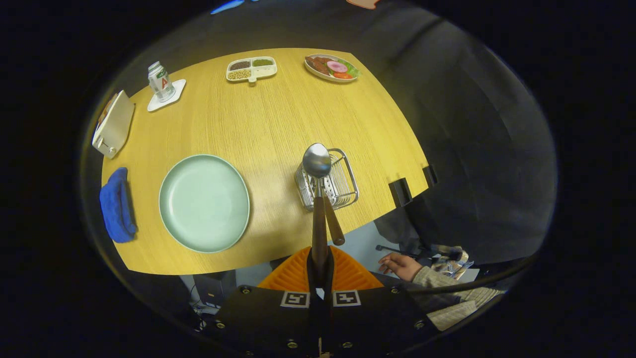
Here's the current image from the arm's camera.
Compare pixel column 322, row 100 with pixel column 258, row 187: which one is closer to the camera?
Answer:
pixel column 258, row 187
Depth estimate for pixel column 406, row 189, please. Use mm.
Answer:
399mm
what depth is pixel column 289, row 263 at
Use mm.
Answer:
107mm
Distance from camera to pixel column 210, row 112: does it exceed 200mm? Yes or no?
Answer:
yes
Out of pixel column 324, row 139 and pixel column 231, row 186, which is closer in?
Answer:
pixel column 231, row 186
What's the distance between pixel column 322, row 100 and pixel column 210, row 112? Use mm.
Answer:
312mm
need distance pixel column 289, row 263 to pixel column 324, row 139
Use mm.
Answer:
330mm
